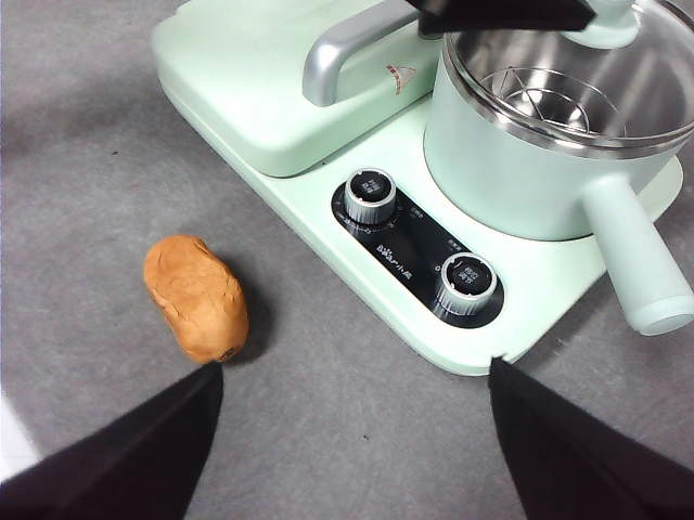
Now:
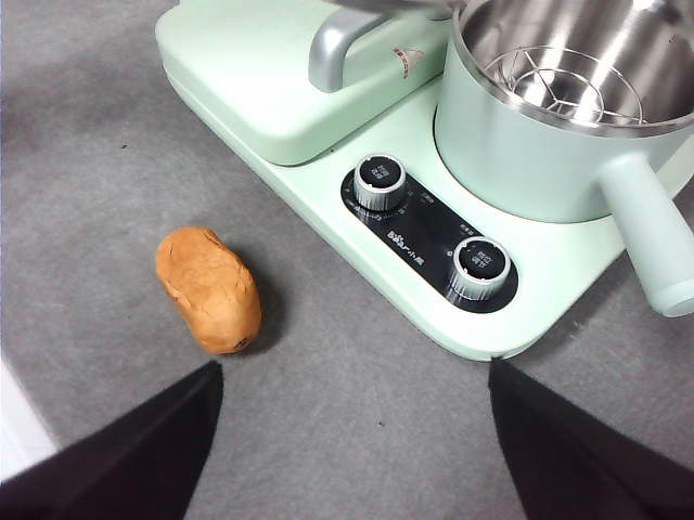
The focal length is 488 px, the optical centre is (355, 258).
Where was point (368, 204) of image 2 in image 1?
[358, 217]
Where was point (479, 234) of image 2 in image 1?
[467, 250]
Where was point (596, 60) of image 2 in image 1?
[582, 82]
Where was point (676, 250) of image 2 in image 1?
[657, 271]
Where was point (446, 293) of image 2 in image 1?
[433, 307]
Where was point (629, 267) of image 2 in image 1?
[610, 286]
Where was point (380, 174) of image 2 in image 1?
[370, 189]
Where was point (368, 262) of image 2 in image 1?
[356, 275]
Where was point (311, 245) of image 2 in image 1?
[300, 256]
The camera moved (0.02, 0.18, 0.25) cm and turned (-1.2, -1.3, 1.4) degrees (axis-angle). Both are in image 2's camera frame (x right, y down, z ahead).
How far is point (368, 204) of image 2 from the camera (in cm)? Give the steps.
Same point in image 1: (358, 217)
Lens distortion: small
Without the rotation = (358, 217) rotated by (1.2, 1.3, -1.4) degrees = (368, 206)
Shift in y = 206 - 204 = 2 px, too small to triangulate
Depth ≈ 31.6 cm
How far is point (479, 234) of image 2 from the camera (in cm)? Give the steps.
Same point in image 1: (467, 250)
Lens distortion: small
Without the rotation = (467, 250) rotated by (1.2, 1.3, -1.4) degrees = (478, 237)
Shift in y = 237 - 234 = 3 px, too small to triangulate
Depth ≈ 31.1 cm
